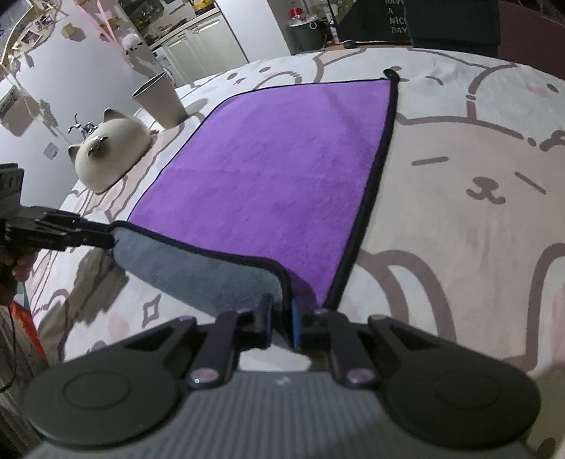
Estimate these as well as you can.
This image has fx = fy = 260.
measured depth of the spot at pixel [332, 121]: 269 mm
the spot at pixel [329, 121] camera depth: 270 mm
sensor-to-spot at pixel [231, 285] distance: 189 mm
